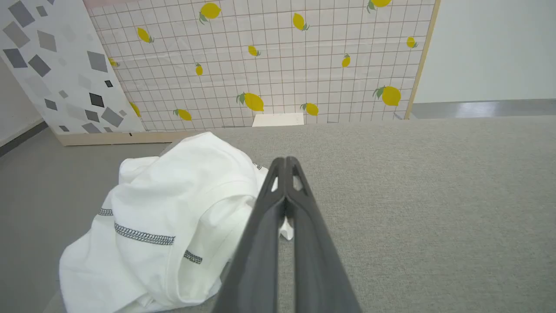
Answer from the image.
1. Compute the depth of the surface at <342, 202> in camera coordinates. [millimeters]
274 millimeters
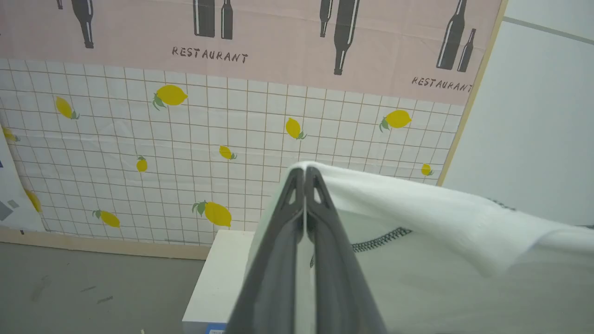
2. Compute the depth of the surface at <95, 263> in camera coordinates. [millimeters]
734 millimeters
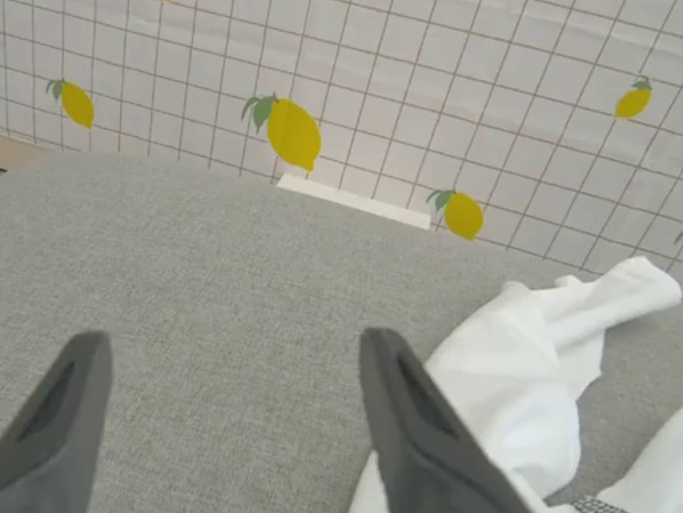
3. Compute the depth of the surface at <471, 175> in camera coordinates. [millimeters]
939 millimeters
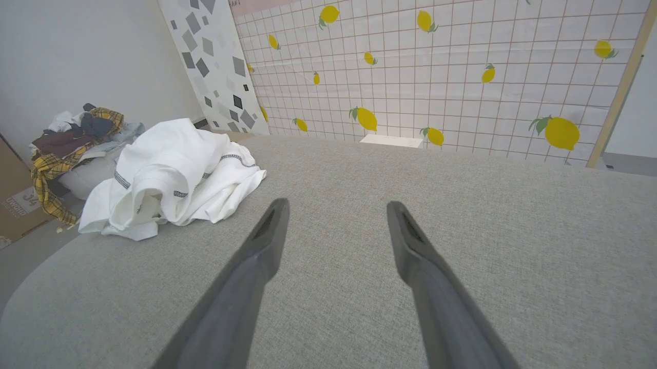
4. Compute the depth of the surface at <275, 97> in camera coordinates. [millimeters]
1181 millimeters
